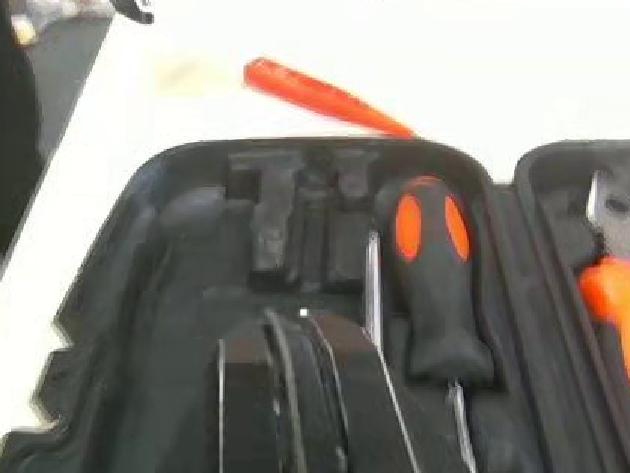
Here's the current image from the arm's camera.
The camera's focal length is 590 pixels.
Is the point at x=244, y=390 at less than 0.04 m from the camera? Return JSON. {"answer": false}
Distance from camera: which is greater, the point at x=362, y=344 or the point at x=483, y=122? Return JSON. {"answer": "point at x=483, y=122"}
What's the z-distance of the point at x=359, y=390 from the camera in metres? Return JSON. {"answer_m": 0.068}
In this photo, does the point at x=480, y=101 lie less than 0.6 m from the point the shot was taken from? Return JSON. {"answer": true}
